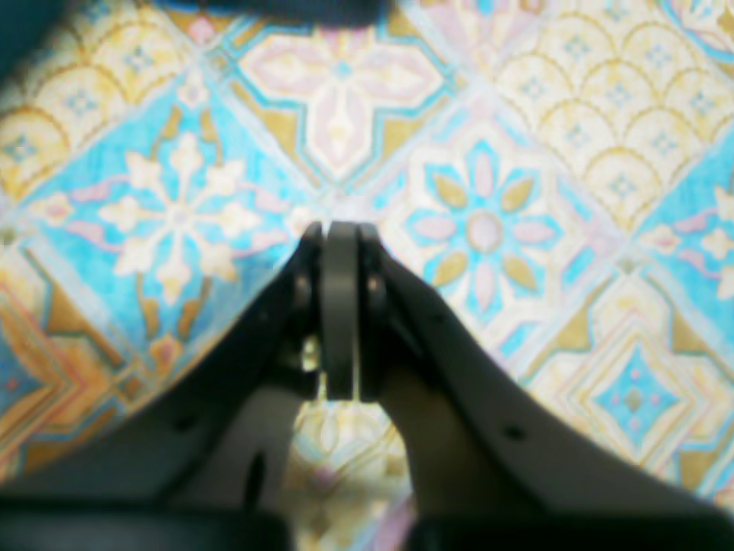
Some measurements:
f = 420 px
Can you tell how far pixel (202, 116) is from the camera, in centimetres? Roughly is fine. 17 centimetres
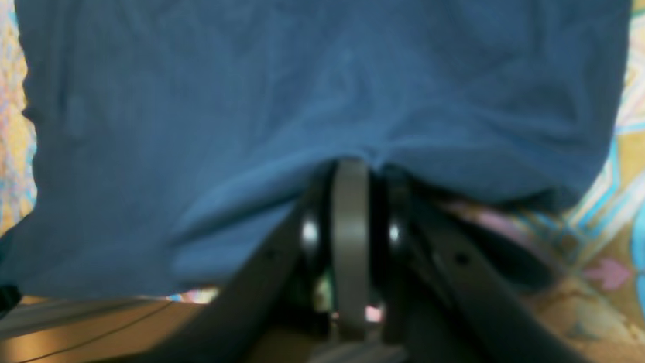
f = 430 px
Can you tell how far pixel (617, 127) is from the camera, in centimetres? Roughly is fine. 13 centimetres
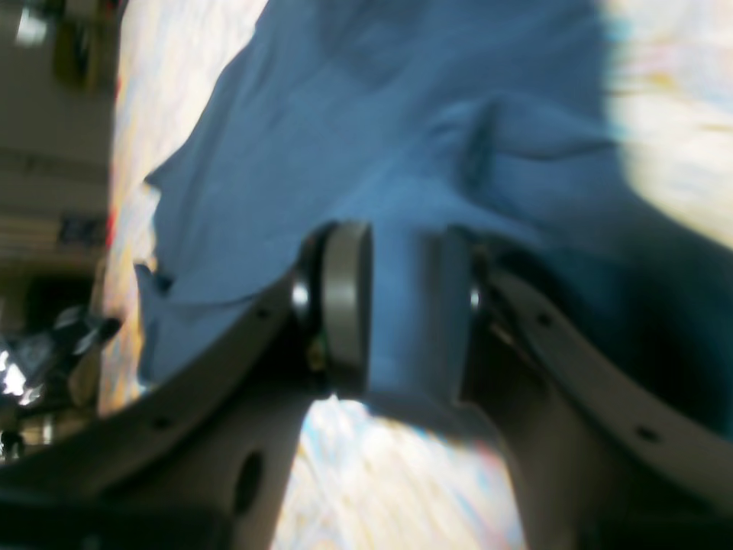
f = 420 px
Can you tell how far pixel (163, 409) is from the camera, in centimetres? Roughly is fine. 6 centimetres
